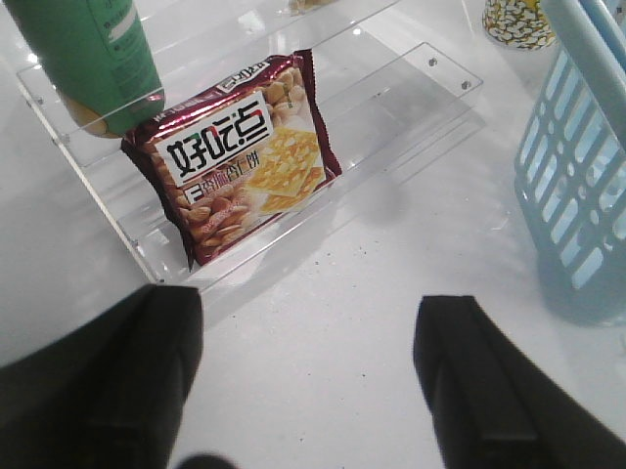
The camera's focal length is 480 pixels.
Would a ruler show the cracker packet located at [236, 156] as wider than 200 mm?
No.

Could you estimate how far the cracker packet located at [236, 156] is from the camera? Use a full sentence.
In camera coordinates, the cracker packet located at [236, 156] has a depth of 333 mm.

